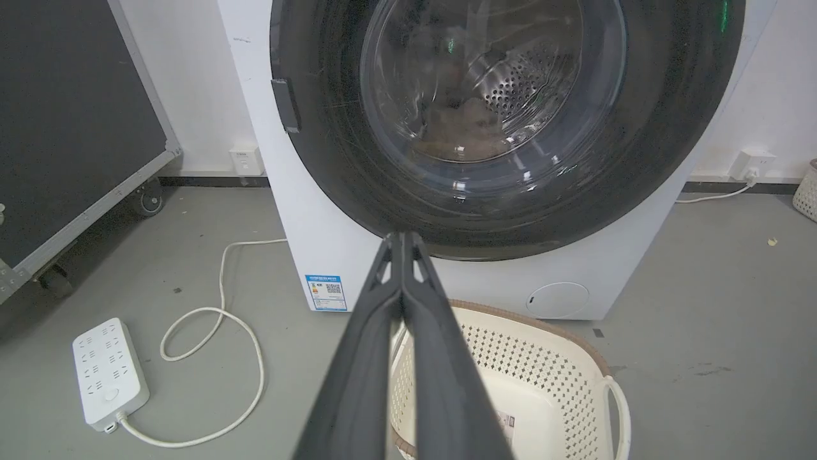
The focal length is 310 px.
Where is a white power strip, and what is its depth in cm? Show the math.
Pixel: (115, 393)
Endpoints: (79, 386), (139, 366)
Span in the image = sqrt((139 - 79)^2 + (386 - 366)^2) = 63 px
Physical span ≈ 11.4 cm
Distance = focal length * physical span / span in the image = 310 * 11.4 / 63 = 56.1 cm
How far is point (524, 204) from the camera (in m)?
0.428
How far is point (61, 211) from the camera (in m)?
0.699
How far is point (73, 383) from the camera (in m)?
0.586
